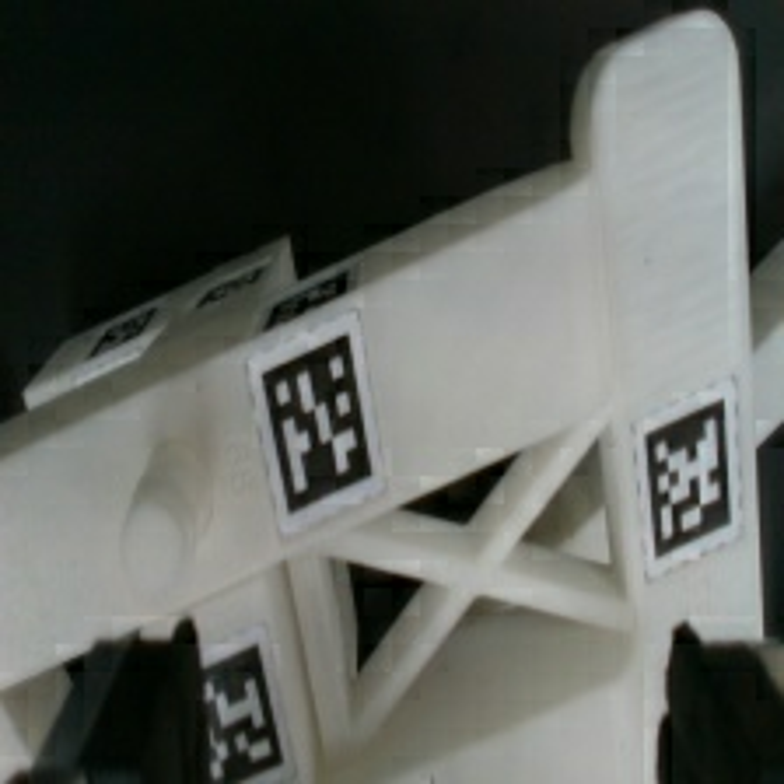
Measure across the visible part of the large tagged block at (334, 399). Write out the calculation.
True size ≈ 16.9 cm
Opposite edges: (50, 399), (750, 399)
Size in the image = 750 - 50 = 700 px
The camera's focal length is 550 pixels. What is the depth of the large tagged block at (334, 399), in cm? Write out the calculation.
Depth = focal length * true size / size in the image = 550 * 16.9 / 700 = 13.3 cm
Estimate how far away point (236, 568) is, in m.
0.126
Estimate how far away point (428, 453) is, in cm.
12.5
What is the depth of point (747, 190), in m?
0.218
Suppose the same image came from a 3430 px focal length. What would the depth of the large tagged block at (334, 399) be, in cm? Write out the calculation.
Depth = focal length * true size / size in the image = 3430 * 16.9 / 700 = 82.8 cm
